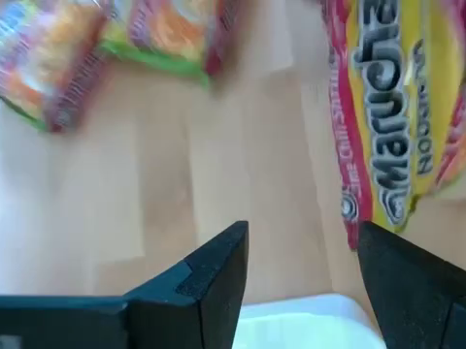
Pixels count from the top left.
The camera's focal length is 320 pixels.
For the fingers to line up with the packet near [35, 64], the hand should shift 203 mm to the left.
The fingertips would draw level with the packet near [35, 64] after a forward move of 171 mm.
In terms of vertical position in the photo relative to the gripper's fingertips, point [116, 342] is further down.
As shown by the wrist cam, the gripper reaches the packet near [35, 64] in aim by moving up.
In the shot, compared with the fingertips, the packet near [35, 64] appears higher.
